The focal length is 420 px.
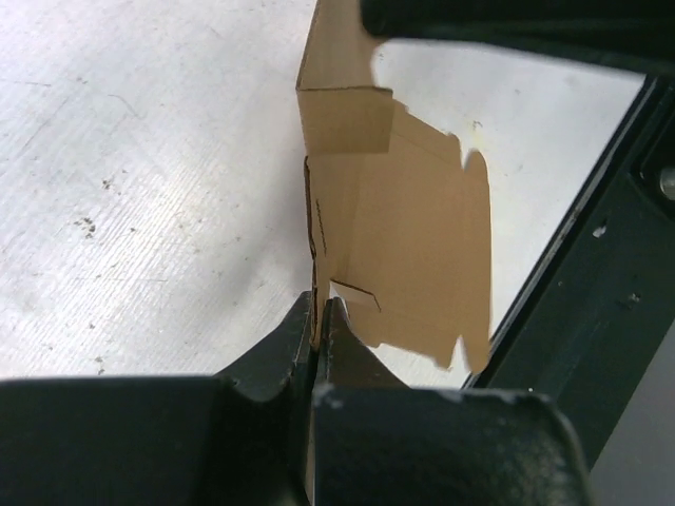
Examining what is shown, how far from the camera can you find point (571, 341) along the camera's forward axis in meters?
0.335

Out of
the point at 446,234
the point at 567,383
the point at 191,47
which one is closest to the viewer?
the point at 191,47

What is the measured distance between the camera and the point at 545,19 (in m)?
0.089

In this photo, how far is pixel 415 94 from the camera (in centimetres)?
28.6

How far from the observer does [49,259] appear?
8.84 inches

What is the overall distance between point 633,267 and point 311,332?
14.15 inches

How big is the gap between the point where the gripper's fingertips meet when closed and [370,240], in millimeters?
123

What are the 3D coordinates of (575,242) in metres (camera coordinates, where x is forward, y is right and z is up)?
(0.335, 0.195, 0.012)

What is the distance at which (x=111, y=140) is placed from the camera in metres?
0.231

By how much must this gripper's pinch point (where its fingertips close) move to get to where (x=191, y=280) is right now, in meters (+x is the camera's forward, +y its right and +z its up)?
(0.098, -0.081, 0.003)

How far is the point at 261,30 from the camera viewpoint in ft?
0.831

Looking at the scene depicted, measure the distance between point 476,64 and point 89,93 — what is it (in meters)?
0.255

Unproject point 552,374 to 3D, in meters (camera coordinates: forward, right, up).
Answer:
(0.330, 0.174, -0.094)

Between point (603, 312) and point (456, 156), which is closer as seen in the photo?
point (456, 156)

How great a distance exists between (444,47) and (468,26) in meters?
0.224

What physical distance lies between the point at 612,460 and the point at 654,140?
27.7 cm

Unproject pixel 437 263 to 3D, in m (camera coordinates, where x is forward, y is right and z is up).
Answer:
(0.287, 0.070, -0.004)

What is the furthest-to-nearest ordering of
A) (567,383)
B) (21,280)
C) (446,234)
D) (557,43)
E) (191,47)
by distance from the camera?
(567,383), (446,234), (191,47), (21,280), (557,43)

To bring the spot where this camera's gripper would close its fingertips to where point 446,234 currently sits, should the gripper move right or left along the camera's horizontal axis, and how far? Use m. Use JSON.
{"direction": "right", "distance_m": 0.083}

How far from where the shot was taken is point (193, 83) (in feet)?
0.798

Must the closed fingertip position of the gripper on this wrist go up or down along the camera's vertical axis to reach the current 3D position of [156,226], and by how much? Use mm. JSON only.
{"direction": "up", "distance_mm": 35}

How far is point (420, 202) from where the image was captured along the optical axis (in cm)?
28.0

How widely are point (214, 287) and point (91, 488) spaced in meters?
0.229

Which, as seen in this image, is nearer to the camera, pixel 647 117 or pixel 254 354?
pixel 254 354

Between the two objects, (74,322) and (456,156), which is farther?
(456,156)

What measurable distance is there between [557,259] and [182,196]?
28.4cm

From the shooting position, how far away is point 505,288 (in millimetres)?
315
